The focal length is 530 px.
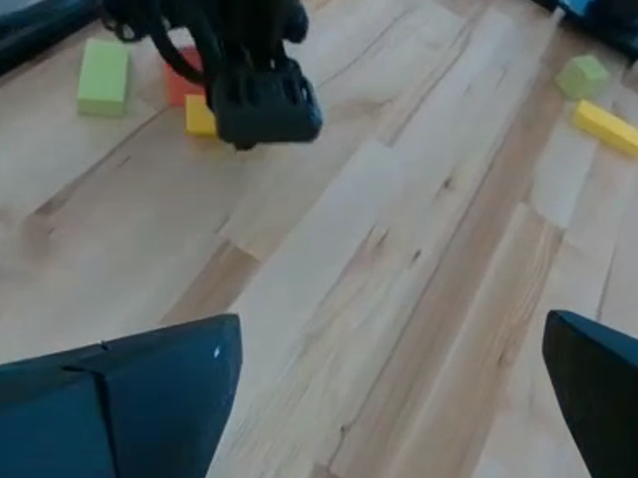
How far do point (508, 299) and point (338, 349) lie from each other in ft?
0.443

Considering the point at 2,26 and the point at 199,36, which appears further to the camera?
the point at 2,26

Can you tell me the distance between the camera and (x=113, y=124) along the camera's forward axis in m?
0.374

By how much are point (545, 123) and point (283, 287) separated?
31.0 centimetres

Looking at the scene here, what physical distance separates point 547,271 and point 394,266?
126 millimetres

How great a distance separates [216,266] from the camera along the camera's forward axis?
0.336 metres

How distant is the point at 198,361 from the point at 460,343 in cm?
28.9

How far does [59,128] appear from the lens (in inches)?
14.31

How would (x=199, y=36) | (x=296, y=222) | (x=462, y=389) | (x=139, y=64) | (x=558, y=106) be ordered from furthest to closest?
(x=558, y=106), (x=139, y=64), (x=296, y=222), (x=462, y=389), (x=199, y=36)

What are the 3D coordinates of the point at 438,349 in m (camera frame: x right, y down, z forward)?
(0.078, 0.072, 0.341)

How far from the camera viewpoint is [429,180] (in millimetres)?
416

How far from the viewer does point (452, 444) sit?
0.310 meters

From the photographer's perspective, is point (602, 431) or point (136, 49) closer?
point (602, 431)

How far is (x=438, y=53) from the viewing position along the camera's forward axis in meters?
0.502

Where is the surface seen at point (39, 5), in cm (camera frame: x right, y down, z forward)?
(-20.3, -17.0, 39.5)

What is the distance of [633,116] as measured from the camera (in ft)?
1.716

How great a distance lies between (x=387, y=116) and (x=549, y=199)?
153mm

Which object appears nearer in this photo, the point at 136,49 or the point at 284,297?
the point at 284,297

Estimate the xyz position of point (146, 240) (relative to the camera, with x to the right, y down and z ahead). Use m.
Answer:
(-0.107, 0.001, 0.335)

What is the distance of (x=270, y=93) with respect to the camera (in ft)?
0.913

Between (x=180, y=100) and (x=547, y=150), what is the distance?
317 mm

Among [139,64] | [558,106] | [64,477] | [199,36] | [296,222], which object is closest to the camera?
[64,477]

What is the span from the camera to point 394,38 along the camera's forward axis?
1.634 feet
